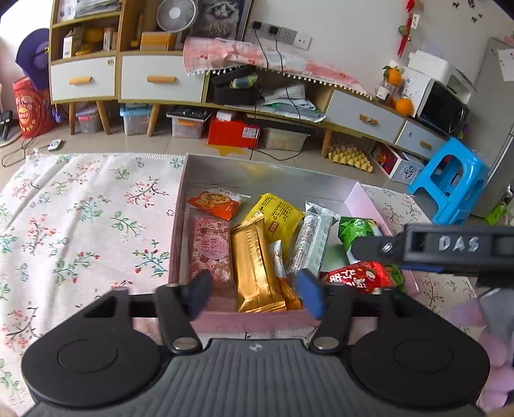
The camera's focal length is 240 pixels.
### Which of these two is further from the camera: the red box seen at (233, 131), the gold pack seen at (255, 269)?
red box

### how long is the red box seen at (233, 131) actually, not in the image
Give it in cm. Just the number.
22.8

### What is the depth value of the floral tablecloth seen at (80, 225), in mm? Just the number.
213

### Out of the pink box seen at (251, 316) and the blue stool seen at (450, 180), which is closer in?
pink box

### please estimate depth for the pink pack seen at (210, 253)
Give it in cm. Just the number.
20.2

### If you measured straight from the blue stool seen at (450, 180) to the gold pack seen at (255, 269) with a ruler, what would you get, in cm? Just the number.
167.5

